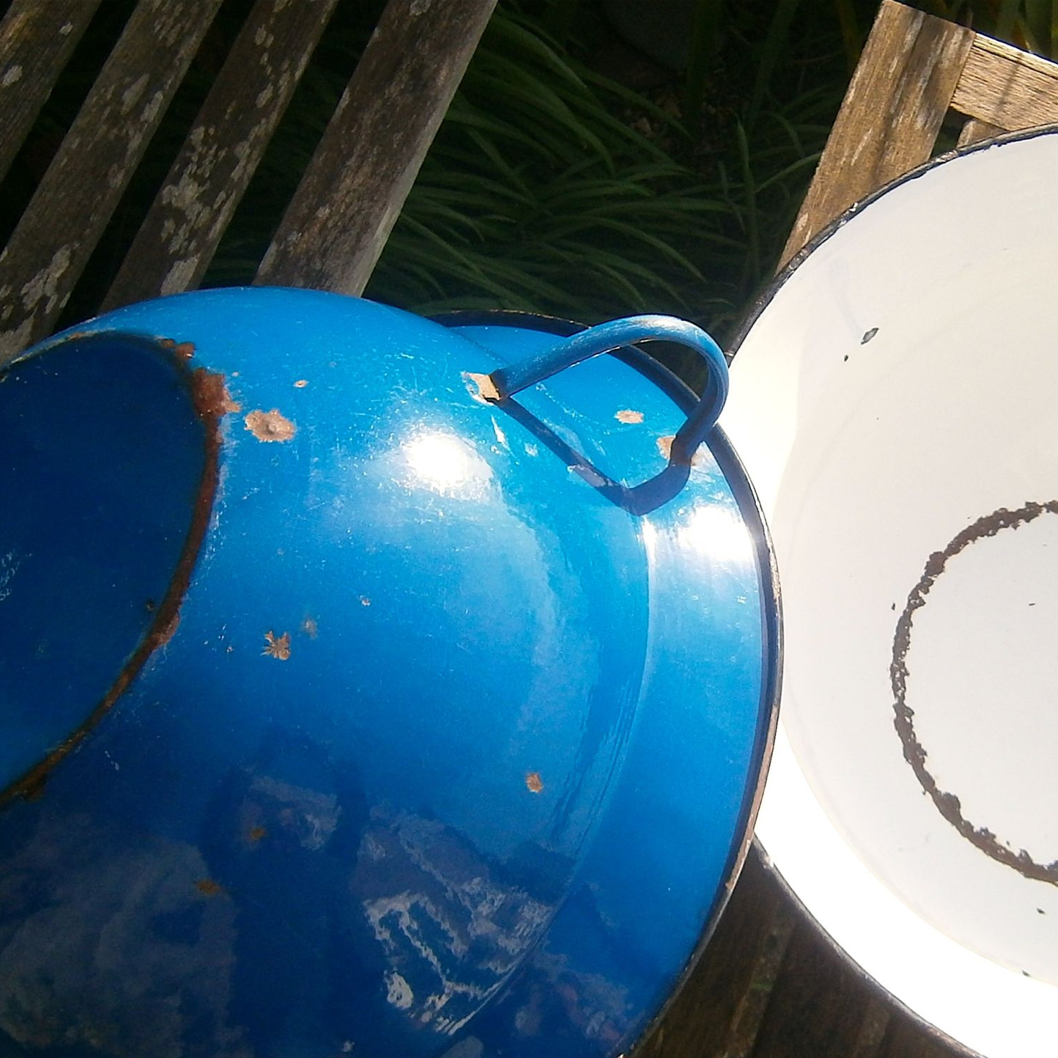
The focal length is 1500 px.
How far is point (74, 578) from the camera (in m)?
0.547
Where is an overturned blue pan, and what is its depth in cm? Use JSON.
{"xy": [289, 763], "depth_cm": 54.1}
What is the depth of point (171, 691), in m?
0.532
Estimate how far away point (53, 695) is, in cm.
53.6
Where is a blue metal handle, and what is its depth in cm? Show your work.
Pixel: (629, 338)
Endpoints: (488, 376), (726, 385)
Span in pixels = √((726 - 488)² + (385 - 376)²) = 238 px
Real span ≈ 10.1 cm
Depth = focal length · real span / span in pixels = 1500 · 10.1 / 238 = 63.7 cm
